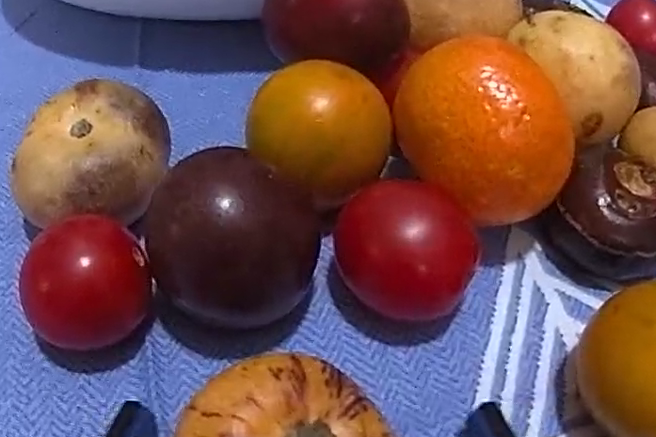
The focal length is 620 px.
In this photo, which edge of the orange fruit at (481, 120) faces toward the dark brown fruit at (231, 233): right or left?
Left

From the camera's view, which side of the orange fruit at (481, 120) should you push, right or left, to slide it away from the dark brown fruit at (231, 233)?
Left

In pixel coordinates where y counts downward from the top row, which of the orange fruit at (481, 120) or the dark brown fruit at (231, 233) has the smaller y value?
The orange fruit

